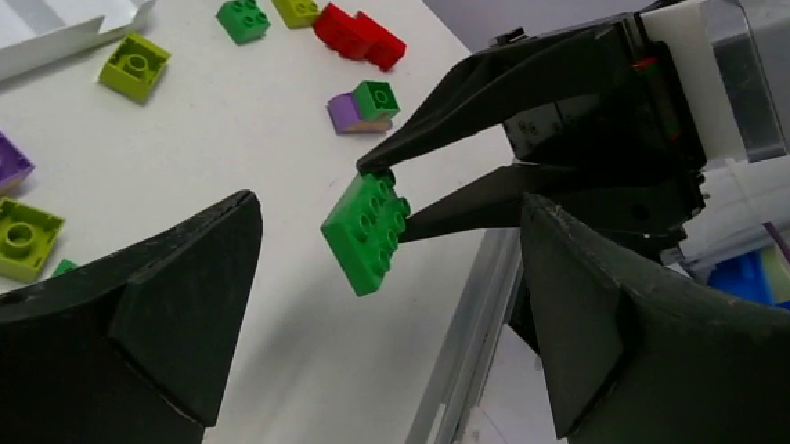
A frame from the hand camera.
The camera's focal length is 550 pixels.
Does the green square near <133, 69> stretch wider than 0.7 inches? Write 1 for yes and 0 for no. 1
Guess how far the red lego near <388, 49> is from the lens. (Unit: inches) 22.3 inches
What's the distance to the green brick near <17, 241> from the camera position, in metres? 0.283 metres
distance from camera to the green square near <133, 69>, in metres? 0.369 metres
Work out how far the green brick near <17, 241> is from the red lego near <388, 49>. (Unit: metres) 0.371 metres
